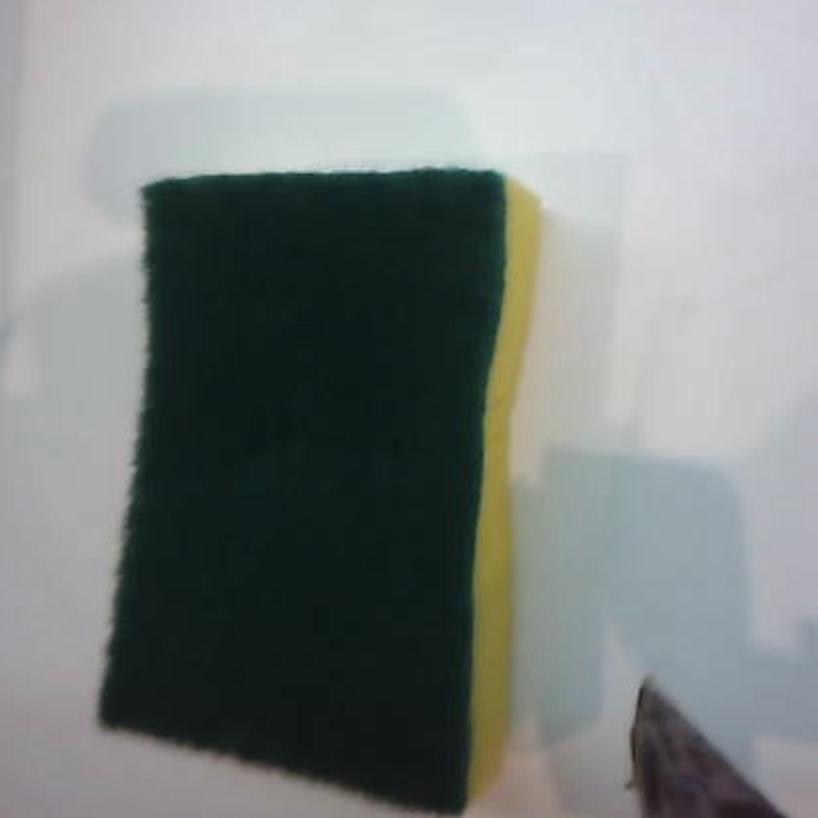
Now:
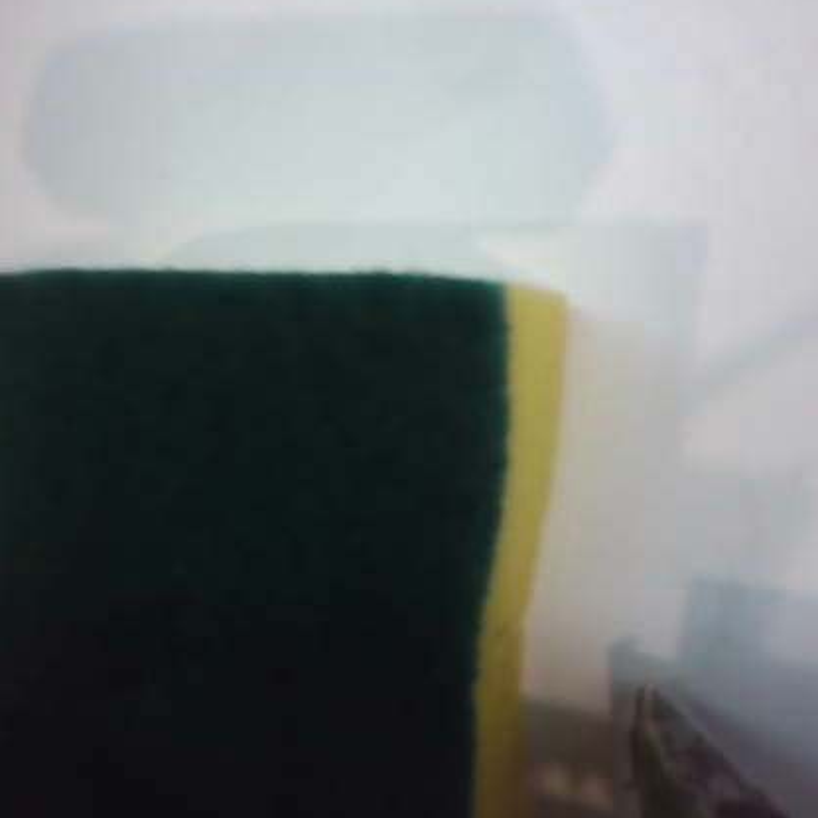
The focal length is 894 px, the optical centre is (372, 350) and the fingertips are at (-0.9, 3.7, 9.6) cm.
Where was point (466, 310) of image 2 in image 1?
[481, 191]
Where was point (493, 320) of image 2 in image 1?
[498, 197]
